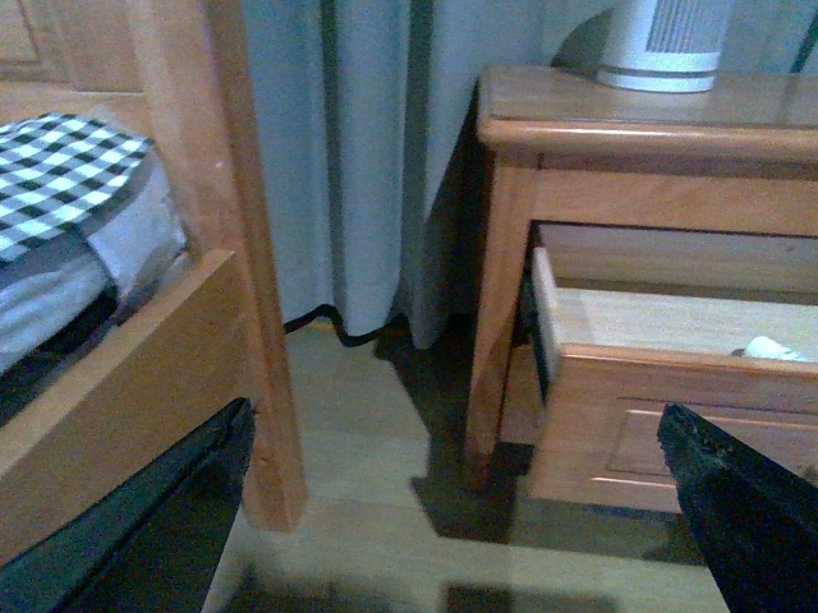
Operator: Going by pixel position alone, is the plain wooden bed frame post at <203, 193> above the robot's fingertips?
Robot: Yes.
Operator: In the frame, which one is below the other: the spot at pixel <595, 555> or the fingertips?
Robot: The spot at pixel <595, 555>.
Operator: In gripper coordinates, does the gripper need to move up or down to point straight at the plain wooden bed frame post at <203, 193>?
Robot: Down.
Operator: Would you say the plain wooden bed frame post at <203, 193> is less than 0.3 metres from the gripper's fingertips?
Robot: No.
